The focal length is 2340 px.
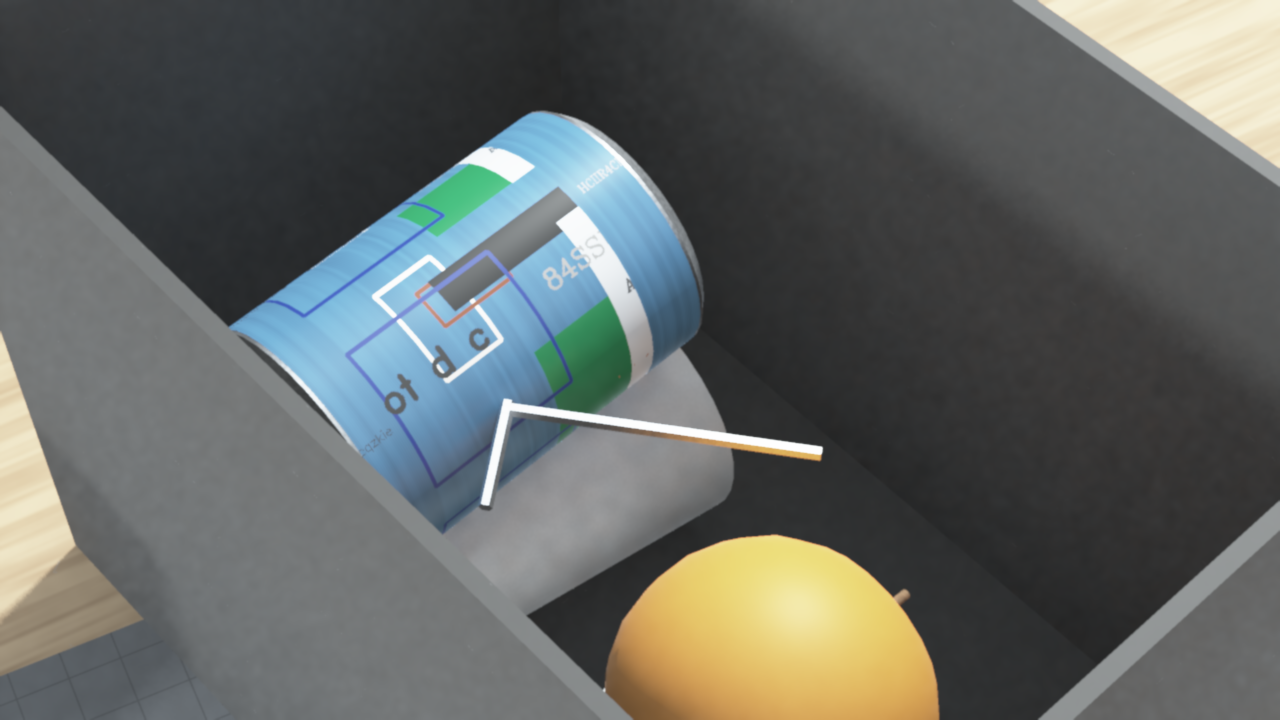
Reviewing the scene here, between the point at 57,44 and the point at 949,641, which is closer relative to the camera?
the point at 57,44

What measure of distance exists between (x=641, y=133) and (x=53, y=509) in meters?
0.214

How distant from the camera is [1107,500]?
63.1cm

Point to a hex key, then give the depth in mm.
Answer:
[619,425], 567 mm

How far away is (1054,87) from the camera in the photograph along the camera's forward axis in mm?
549

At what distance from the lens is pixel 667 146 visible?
70.7 centimetres

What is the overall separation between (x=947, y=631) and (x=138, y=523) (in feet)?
0.777

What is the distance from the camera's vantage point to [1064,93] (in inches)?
21.53

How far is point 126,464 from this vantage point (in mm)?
602

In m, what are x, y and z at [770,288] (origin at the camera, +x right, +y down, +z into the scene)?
(0.039, -0.022, 0.708)

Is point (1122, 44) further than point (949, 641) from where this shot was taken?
Yes

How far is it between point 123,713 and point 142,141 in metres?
0.173

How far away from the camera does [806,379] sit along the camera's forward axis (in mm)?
723

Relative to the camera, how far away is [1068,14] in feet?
2.790

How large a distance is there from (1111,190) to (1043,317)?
5.9cm

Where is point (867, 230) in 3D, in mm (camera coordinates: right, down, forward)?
(63, -36, 647)

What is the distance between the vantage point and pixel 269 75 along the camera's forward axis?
2.078ft

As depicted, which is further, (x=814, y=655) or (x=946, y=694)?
(x=946, y=694)
